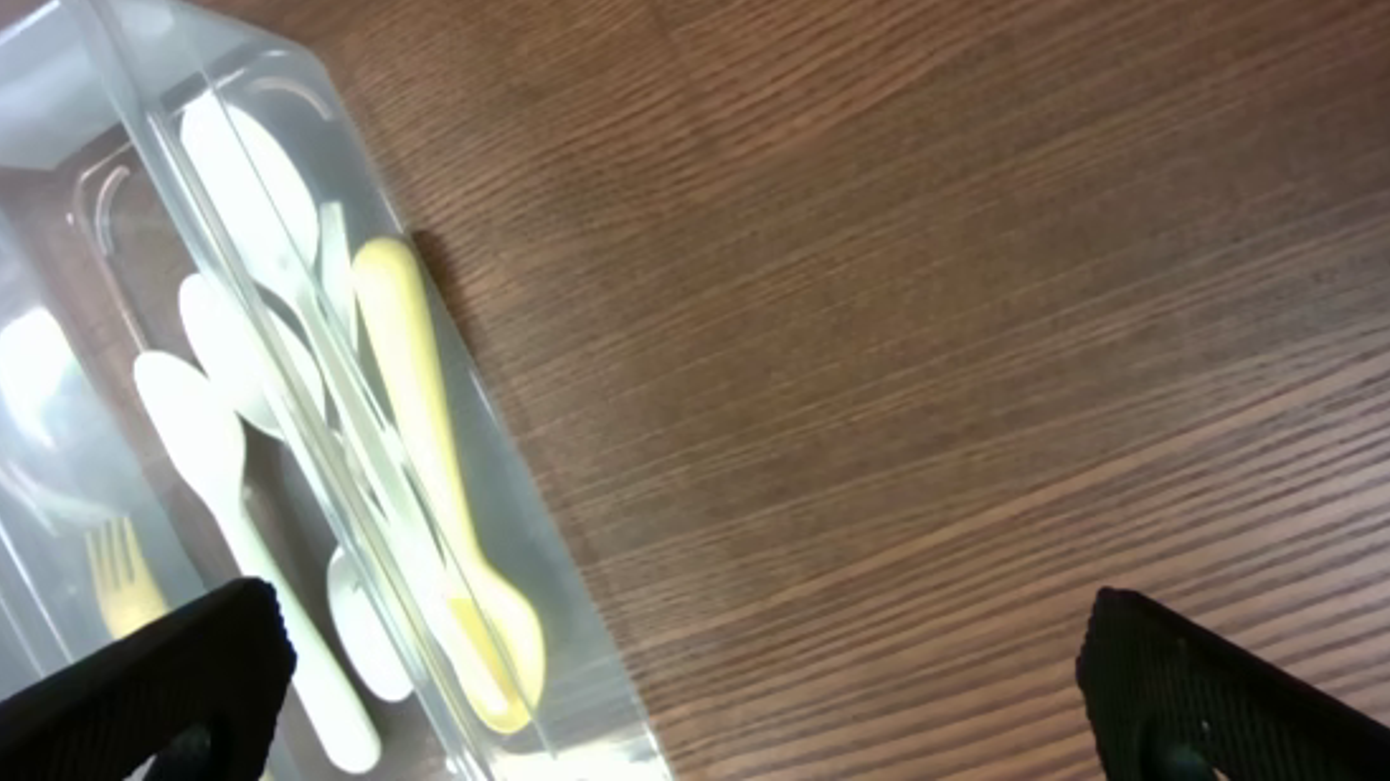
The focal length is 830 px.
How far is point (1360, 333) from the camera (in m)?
0.215
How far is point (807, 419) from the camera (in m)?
0.245
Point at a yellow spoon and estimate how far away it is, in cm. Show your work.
Location: (389, 282)
Endpoints: (387, 239), (521, 725)
Size in the image = sqrt((521 - 387)**2 + (725 - 239)**2) = 504 px
True size ~ 15.7 cm
Distance from the camera = focal length * true size / size in the image = 830 * 15.7 / 504 = 25.9 cm
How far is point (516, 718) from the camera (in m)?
0.257
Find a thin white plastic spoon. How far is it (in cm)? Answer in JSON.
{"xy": [196, 424], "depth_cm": 26.6}
